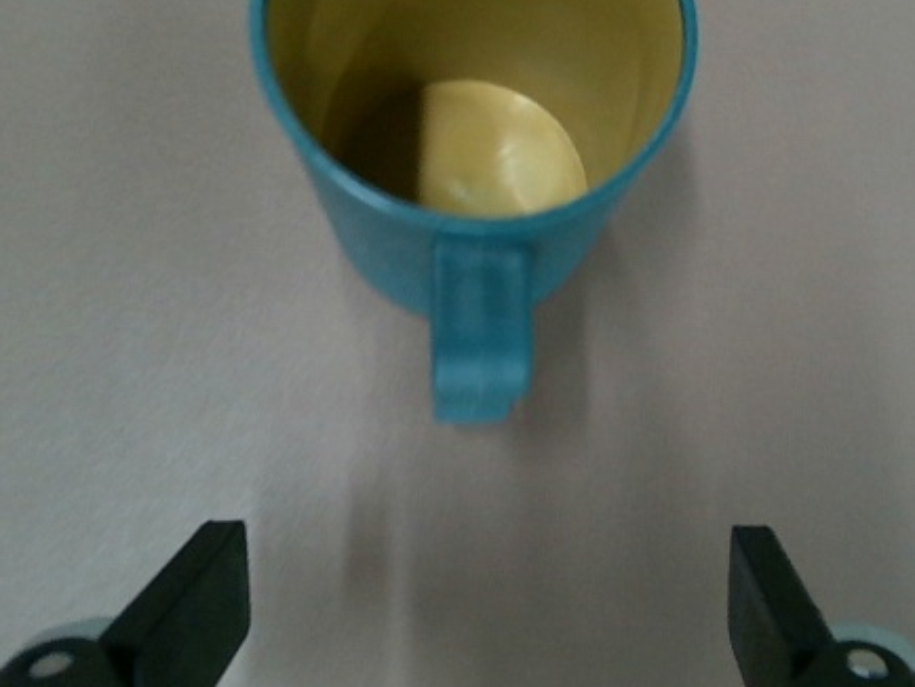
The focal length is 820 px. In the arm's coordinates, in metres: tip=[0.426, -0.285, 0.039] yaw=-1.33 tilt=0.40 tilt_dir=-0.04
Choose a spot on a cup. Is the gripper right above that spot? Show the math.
Cup: at (473, 72)
Spot straight below the gripper: (484, 527)
Gap right in the picture ≈ -0.004 m
Gap up in the picture ≈ 0.122 m
Picture right, in the arm's axes = (cos(yaw), sin(yaw)) = (cos(-1.33), sin(-1.33)) = (0.238, -0.971)
Picture up, in the arm's axes = (-sin(yaw), cos(yaw)) = (0.971, 0.238)
Move = gap right · picture right + gap up · picture up = -0.004 · (0.238, -0.971) + 0.122 · (0.971, 0.238) = (0.118, 0.033) m
Target = tip + move = (0.426, -0.285) + (0.118, 0.033) = (0.544, -0.252) m
Length of the move = √(0.118² + 0.033²) = 0.123 m
Lined up (within 0.02 m)? 0.123 ≥ 0.02, so no
